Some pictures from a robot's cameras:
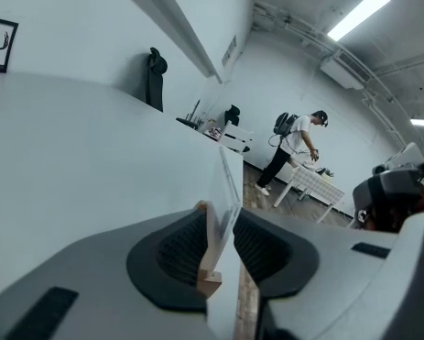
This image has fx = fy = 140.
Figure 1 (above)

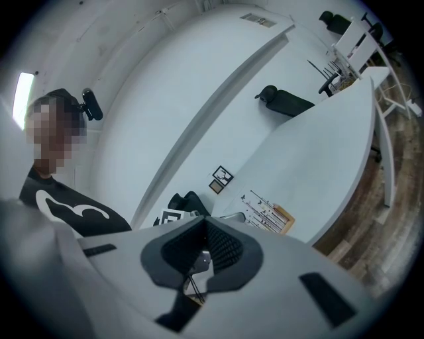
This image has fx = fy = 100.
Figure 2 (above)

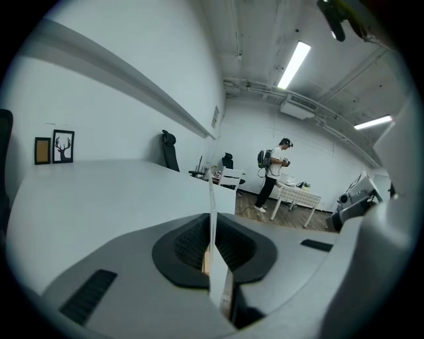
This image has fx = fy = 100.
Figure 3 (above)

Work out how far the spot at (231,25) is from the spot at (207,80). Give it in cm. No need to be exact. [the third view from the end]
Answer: 92cm
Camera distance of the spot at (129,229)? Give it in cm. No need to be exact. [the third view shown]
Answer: 19cm
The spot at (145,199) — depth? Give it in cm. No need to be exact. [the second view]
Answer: 130cm
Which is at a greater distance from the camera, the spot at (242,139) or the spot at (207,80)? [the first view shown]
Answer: The spot at (207,80)
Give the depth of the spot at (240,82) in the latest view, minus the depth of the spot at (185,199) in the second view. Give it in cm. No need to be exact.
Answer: 95cm
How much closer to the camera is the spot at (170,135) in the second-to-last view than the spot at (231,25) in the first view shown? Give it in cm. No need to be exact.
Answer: 19cm
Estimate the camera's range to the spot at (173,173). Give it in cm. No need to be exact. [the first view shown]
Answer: 31cm
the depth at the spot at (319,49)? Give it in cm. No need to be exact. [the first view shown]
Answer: 168cm
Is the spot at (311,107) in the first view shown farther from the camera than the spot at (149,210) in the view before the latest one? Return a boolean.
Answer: True
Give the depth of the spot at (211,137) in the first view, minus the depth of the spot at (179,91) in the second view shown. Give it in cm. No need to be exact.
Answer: 121cm
